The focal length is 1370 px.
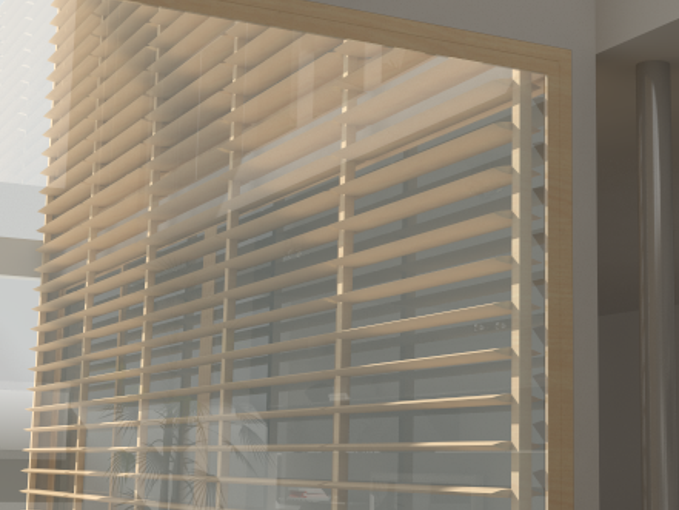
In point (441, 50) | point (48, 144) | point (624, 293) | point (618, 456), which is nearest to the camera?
point (48, 144)

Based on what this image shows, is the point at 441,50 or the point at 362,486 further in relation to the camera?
the point at 441,50

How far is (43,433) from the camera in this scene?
12.3 feet

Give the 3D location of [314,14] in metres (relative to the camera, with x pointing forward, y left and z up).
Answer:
(4.25, 0.08, 0.75)

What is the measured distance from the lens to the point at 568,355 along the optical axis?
449 centimetres

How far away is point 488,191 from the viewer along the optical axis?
175 inches

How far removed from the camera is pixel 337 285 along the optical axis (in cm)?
417

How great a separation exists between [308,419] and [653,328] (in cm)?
130

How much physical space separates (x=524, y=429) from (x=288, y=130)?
1.22 meters

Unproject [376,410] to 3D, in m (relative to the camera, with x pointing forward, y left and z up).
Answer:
(4.17, -0.11, -0.47)

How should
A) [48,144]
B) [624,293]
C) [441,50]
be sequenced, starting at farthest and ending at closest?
1. [624,293]
2. [441,50]
3. [48,144]

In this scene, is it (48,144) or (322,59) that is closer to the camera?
(48,144)

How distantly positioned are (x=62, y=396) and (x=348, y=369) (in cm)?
87

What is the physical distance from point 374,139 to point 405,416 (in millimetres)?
869

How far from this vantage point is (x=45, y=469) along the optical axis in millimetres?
3724

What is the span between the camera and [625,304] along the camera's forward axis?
465 inches

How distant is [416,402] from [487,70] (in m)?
1.13

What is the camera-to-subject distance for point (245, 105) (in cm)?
411

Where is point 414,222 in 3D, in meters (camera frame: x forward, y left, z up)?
(4.31, -0.24, 0.10)

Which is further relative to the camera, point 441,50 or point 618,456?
point 618,456

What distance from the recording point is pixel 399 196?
4297mm

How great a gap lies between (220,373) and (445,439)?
2.52ft

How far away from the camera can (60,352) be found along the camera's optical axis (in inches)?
149
